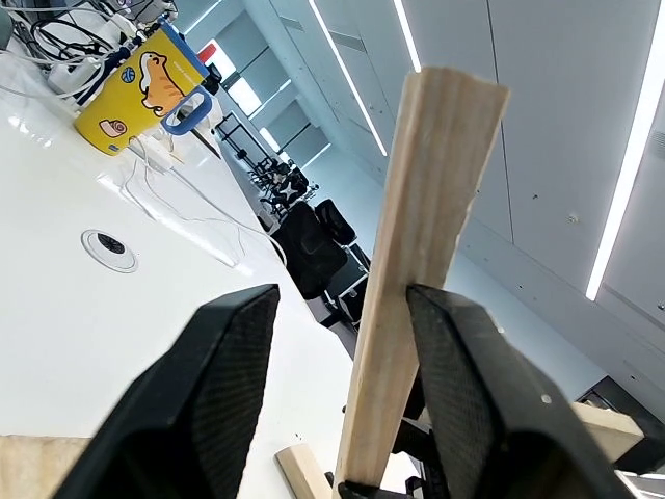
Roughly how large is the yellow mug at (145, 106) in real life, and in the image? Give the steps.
Real size: about 20.3 cm
Opposite edges: (102, 151), (195, 57)
Size in the image = sqrt((195 - 102)^2 + (151 - 57)^2) = 132 px
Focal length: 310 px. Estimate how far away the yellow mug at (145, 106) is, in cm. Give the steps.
Distance = focal length * real size / size in the image = 310 * 20.3 / 132 = 47.7 cm
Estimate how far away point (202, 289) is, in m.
0.443
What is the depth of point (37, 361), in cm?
19.9
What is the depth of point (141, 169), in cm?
57.0
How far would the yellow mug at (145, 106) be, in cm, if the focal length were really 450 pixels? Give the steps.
Distance = focal length * real size / size in the image = 450 * 20.3 / 132 = 69.2 cm
